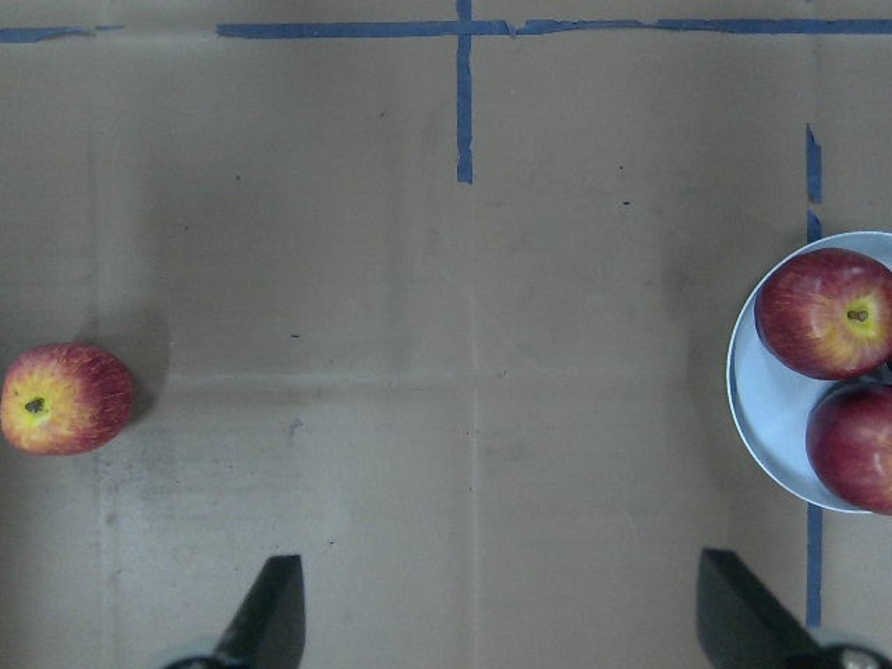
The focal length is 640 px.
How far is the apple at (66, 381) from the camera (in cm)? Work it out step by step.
Physical size: about 6.7 cm
Edge pixels: (66, 343), (66, 453)
Size in pixels = 453 - 343 = 110 px
Distance from the camera = focal length * physical size / size in pixels = 640 * 6.7 / 110 = 39.0 cm
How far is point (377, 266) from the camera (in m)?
0.428
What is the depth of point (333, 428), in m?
0.429
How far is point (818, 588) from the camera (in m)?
0.435
